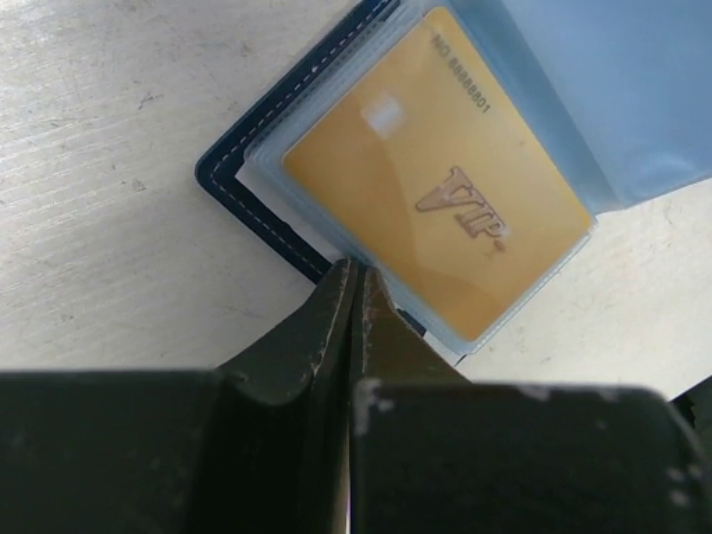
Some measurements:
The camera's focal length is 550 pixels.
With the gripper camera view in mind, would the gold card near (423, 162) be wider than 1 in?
yes
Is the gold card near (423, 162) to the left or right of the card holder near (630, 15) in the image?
left
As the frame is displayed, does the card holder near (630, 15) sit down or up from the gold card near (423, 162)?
up
